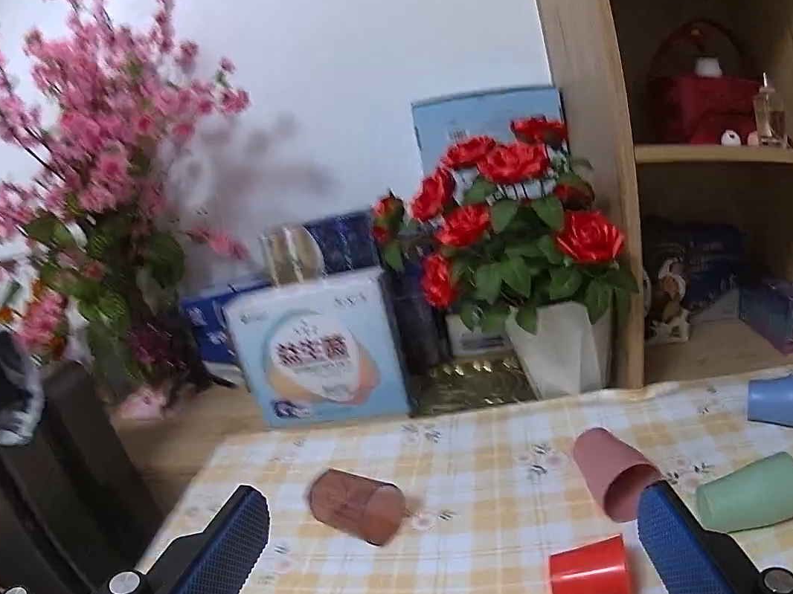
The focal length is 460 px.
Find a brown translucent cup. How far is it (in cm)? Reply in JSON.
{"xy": [368, 510], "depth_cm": 44.2}
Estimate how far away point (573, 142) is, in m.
0.71
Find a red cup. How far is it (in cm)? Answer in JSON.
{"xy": [591, 574], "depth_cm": 32.9}
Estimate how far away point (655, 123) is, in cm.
71.5
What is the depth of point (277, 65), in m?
0.78
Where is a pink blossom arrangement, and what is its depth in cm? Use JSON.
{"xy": [95, 228], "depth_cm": 70.9}
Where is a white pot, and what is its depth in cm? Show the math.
Location: (566, 355)
Opposite edges: (519, 359), (610, 339)
Span in pixels = √((610 − 519)² + (359 − 339)²) = 93 px
Actual span ≈ 13.5 cm
Depth = focal length × actual span / span in pixels = 460 × 13.5 / 93 = 66.8 cm
